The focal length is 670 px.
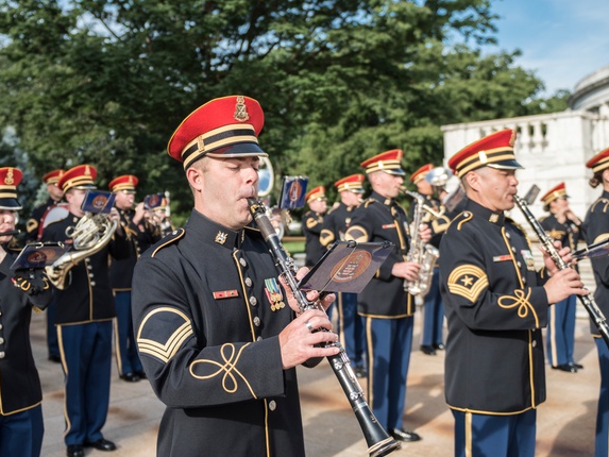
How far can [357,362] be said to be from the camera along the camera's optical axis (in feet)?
35.0

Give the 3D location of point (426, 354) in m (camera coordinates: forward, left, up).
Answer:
(11.47, -1.97, -2.05)

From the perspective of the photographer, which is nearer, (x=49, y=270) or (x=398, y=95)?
(x=49, y=270)

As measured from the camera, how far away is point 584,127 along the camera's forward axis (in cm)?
1941

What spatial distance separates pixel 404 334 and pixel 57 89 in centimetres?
1709

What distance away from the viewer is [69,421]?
643cm

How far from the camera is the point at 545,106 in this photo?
5075 cm

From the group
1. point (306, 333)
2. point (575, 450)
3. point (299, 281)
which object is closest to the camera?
point (306, 333)

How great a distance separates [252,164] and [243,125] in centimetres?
16

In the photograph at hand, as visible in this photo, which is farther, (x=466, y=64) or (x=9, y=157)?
(x=466, y=64)

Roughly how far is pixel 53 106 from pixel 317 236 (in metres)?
13.3

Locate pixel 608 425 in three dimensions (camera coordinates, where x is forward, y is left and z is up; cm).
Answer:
(555, -231, -150)

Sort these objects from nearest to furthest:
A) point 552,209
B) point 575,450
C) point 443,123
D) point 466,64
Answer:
point 575,450, point 552,209, point 443,123, point 466,64

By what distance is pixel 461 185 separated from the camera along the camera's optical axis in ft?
15.4

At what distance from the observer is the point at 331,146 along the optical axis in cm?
3764

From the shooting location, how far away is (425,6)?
2113 centimetres

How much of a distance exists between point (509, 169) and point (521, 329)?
0.96 m

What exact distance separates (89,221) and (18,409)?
1.66 metres

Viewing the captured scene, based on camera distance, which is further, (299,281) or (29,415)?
(29,415)

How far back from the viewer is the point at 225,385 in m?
2.30

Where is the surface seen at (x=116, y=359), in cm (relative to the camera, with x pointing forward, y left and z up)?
(1039, 294, -205)

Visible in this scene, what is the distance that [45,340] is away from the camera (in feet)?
38.7

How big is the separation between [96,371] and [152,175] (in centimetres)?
1748
